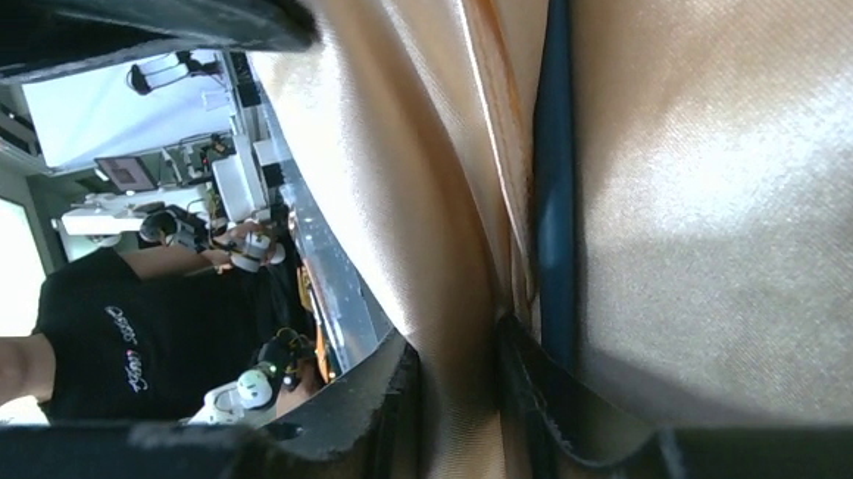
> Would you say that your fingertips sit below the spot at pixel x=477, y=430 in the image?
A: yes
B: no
B: no
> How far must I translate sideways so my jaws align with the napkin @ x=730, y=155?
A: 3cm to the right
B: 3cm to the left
A: 3cm to the right
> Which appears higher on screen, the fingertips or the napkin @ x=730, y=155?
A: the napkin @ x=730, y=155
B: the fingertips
A: the napkin @ x=730, y=155
